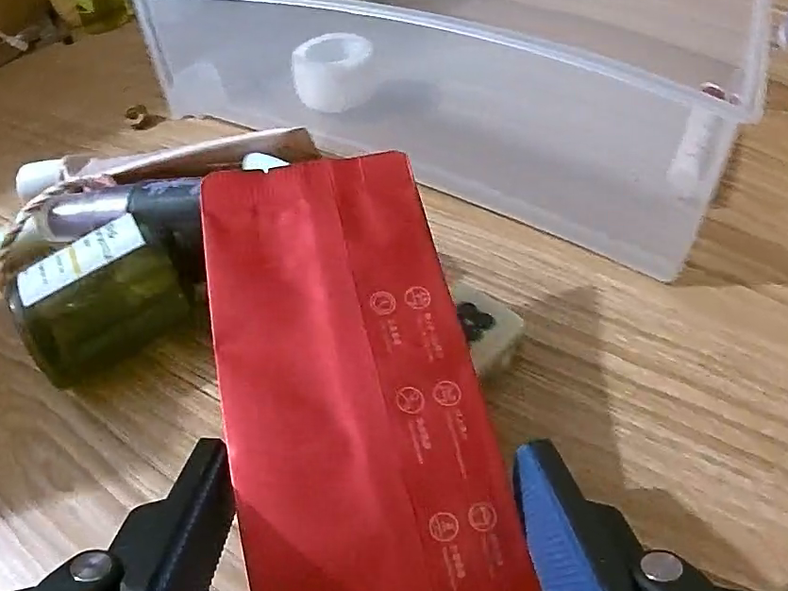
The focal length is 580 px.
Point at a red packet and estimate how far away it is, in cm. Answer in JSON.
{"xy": [394, 582], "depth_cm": 9.9}
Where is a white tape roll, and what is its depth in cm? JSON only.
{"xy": [331, 67], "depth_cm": 20.5}
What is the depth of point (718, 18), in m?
0.227
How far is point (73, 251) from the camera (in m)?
0.161
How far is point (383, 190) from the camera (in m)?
0.138
